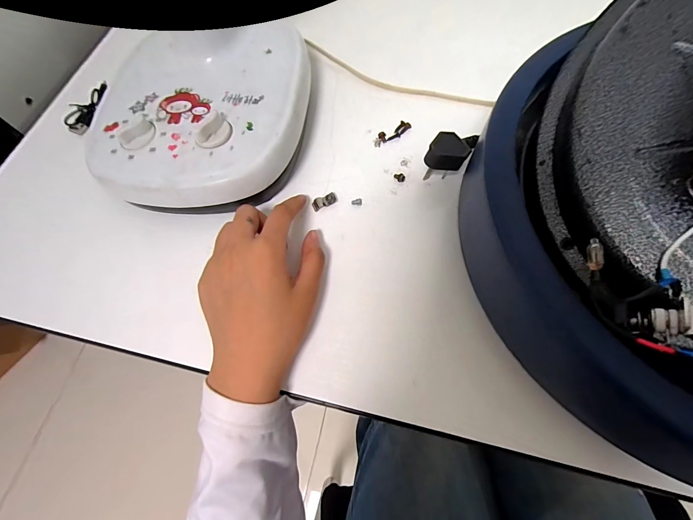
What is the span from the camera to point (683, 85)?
6.84 inches

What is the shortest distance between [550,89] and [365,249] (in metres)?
0.170

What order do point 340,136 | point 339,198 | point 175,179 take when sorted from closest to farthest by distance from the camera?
point 175,179
point 339,198
point 340,136

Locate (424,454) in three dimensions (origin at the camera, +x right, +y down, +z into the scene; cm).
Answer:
(9.5, 23.7, 39.5)

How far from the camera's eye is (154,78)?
295 millimetres

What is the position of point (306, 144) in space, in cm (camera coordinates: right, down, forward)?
(-3.8, -11.2, 31.4)

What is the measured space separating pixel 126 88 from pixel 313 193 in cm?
20.0

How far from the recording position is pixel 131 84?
299mm

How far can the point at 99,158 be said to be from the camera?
26.5 centimetres

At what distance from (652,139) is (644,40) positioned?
0.186 feet

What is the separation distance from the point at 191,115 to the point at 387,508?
454 millimetres

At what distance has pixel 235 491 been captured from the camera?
19.3 cm

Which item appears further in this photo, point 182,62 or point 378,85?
point 378,85

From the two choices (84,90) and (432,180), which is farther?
(84,90)

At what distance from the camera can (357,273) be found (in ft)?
0.842

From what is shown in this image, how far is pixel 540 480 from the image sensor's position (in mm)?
367

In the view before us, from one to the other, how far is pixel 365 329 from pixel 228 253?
0.367 feet

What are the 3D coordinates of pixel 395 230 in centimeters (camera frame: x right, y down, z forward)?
(4.1, -2.5, 27.3)

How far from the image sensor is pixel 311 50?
1.173 ft

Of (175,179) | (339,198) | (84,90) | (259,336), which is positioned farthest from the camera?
(84,90)

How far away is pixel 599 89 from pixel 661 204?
7.4 centimetres

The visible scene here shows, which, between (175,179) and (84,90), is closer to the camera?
(175,179)

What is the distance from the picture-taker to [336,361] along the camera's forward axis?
0.231m
